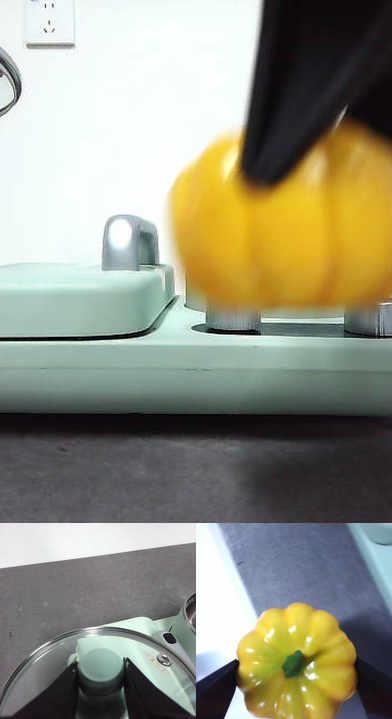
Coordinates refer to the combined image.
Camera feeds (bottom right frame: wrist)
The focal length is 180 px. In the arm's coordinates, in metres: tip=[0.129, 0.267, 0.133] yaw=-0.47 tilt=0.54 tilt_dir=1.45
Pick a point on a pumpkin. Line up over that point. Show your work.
Pumpkin: pixel (296, 659)
Going straight down, the gripper lands at: (296, 664)
Gap right in the picture ≈ 0.004 m
Gap up in the picture ≈ 0.005 m
Picture right, in the arm's axes = (cos(yaw), sin(yaw)) = (cos(-0.47), sin(-0.47)) = (0.892, -0.453)
Picture up, in the arm's axes = (-sin(yaw), cos(yaw)) = (0.453, 0.892)
Move = gap right * picture right + gap up * picture up = 0.004 * (0.892, -0.453) + 0.005 * (0.453, 0.892) = (0.006, 0.003) m
New position = tip + move = (0.129, 0.267) + (0.006, 0.003) = (0.135, 0.270) m
Distance to move = sqrt(0.006^2 + 0.003^2) = 0.007 m
Lined up to begin with (within 0.02 m)? 0.007 < 0.02, so yes
